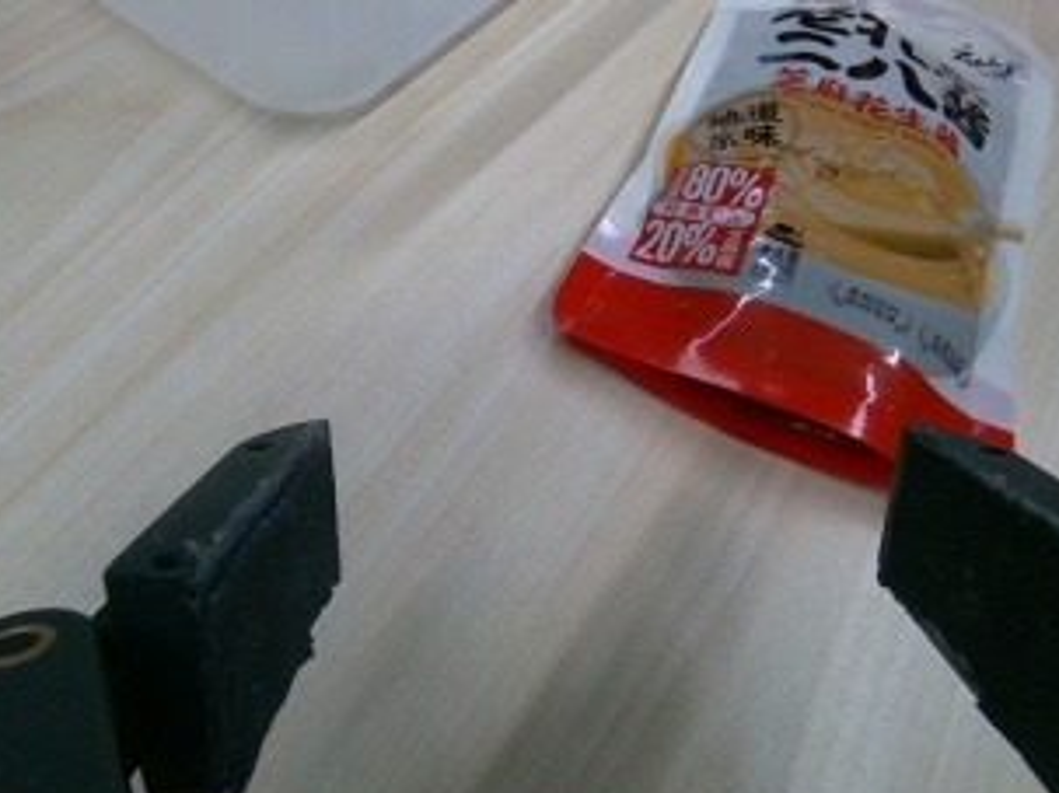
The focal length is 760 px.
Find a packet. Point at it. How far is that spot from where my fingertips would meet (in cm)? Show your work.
Where the fingertips would meet: pixel (610, 470), depth ≈ 11.4 cm
Packet: pixel (788, 288), depth ≈ 14.6 cm
Forward = object depth − fingertip depth = 14.6 − 11.4 = 3.2 cm
Right of the fingertips ≈ 3.7 cm
Down from the fingertips ≈ -3.3 cm
Total distance = √(forward² + right² + down²) = √(3.2² + 3.7² + (-3.3)²) = 5.9 cm
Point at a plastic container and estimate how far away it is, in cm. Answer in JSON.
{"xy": [312, 57], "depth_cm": 17.8}
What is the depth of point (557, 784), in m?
0.119
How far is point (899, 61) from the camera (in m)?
0.186
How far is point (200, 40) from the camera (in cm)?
17.9
